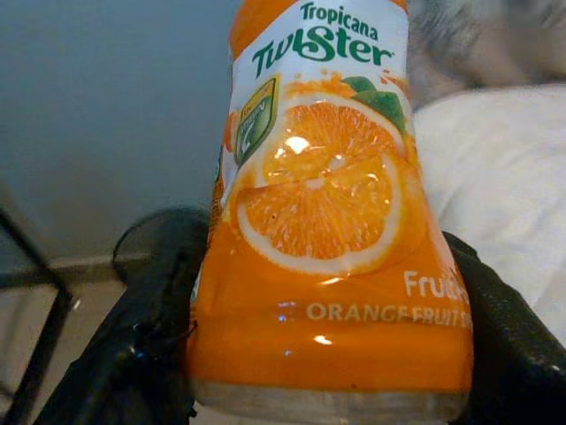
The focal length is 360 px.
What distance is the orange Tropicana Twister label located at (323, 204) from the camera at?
0.062 m
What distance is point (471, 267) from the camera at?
0.071 m
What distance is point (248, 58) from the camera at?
0.087 m
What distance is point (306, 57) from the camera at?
0.074 m
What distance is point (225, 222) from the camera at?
0.068 m
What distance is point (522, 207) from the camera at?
0.377 m
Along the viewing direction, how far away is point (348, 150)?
0.068 m
